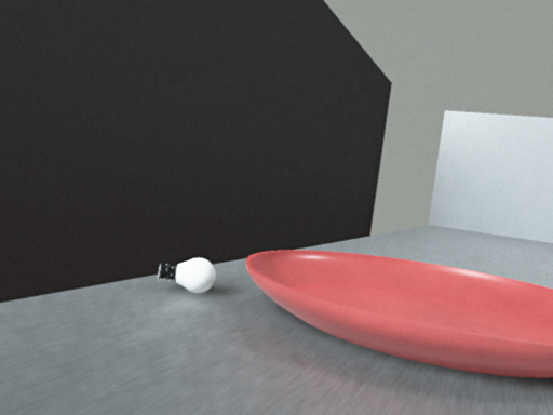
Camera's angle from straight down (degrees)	87°
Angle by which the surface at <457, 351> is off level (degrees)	41°
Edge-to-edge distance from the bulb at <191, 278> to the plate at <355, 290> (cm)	2.1 centimeters
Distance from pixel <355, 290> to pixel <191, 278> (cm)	14.1 centimeters
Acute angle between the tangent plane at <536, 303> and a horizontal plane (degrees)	38°
